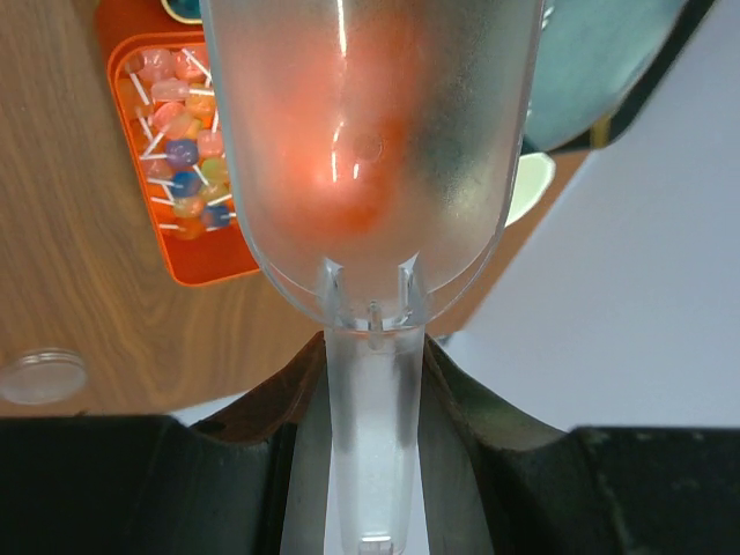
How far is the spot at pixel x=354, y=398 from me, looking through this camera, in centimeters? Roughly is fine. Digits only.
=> 12
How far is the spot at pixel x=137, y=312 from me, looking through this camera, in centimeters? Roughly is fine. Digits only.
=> 42
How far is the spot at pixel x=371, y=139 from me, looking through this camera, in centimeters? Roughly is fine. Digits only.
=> 10
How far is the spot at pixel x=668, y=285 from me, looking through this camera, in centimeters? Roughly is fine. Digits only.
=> 53
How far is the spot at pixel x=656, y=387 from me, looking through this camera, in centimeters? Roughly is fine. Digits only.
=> 56
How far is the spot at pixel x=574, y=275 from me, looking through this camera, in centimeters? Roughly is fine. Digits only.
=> 64
